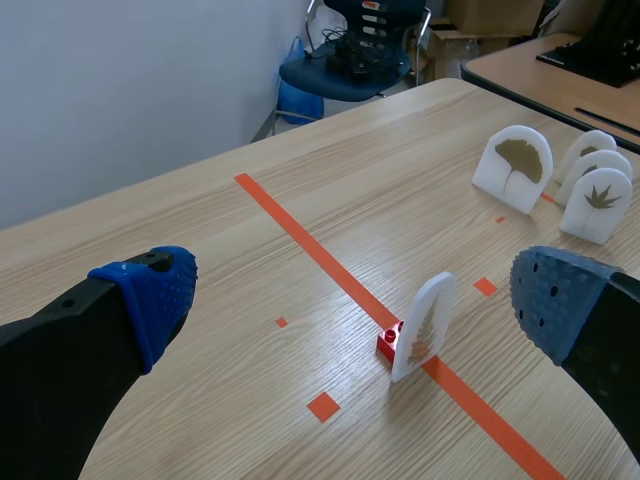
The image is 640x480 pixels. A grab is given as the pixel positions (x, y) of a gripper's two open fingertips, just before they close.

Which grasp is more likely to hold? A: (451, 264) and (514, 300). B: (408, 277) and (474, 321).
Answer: B

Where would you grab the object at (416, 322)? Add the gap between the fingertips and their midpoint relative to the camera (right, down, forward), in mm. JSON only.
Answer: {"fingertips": [[380, 331], [473, 288]], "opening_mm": 87, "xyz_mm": [79, 46, 293]}

